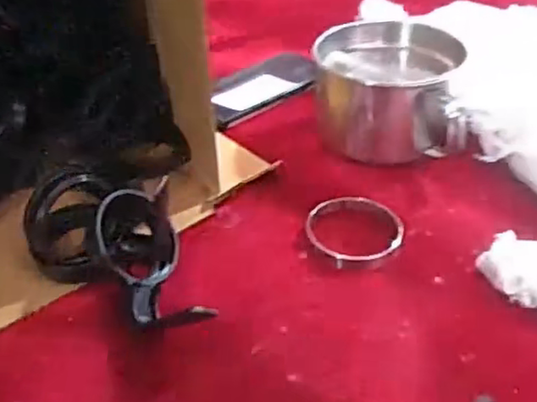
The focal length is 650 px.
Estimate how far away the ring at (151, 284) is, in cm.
45.4
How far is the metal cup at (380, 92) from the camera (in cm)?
56.8
